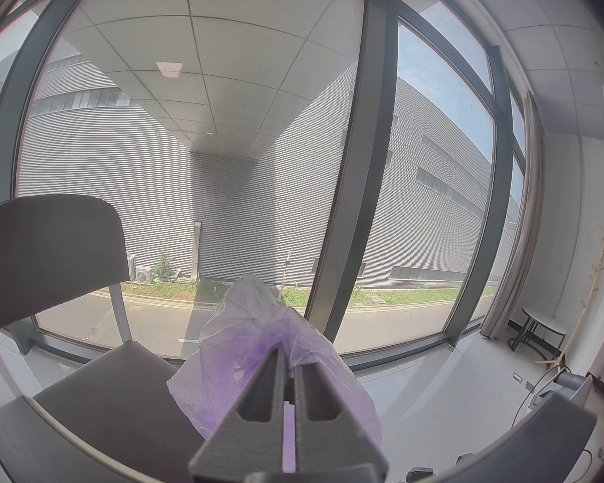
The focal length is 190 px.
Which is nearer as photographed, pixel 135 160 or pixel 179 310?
pixel 135 160

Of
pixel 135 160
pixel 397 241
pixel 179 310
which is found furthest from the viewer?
pixel 397 241

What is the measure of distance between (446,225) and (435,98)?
2.340 feet

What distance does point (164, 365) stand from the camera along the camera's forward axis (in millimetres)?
342

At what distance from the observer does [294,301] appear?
789 mm

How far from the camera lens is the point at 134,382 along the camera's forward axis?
258 mm

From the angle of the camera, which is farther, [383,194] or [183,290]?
[383,194]

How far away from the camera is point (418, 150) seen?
768 millimetres

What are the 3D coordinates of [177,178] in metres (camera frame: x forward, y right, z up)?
(0.545, -0.409, 0.213)

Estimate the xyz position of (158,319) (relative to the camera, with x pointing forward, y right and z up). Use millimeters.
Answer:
(599, -554, -304)

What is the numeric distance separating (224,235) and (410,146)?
0.857 metres

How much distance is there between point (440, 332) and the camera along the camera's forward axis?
4.576ft

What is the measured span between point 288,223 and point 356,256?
0.863 ft

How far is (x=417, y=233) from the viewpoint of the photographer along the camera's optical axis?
0.911 m

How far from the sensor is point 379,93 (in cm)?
53.4

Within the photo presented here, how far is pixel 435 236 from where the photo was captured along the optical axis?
97.2 cm

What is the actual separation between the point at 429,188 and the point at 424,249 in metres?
0.327

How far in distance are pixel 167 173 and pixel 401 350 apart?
5.279 ft

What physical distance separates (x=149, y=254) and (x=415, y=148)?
1.153m

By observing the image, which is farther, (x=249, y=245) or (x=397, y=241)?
(x=397, y=241)

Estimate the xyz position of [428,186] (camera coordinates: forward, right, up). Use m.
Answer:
(0.845, 0.625, 0.272)

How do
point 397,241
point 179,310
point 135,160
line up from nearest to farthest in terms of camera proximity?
1. point 135,160
2. point 179,310
3. point 397,241

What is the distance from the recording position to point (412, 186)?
2.665ft
